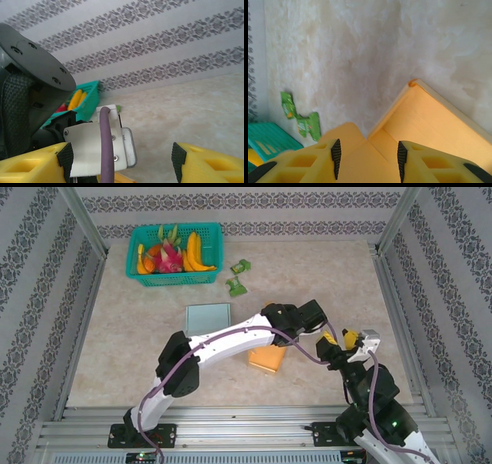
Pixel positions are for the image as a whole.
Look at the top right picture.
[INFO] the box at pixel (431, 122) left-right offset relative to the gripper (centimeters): right 9
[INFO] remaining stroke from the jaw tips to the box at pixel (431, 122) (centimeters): 10
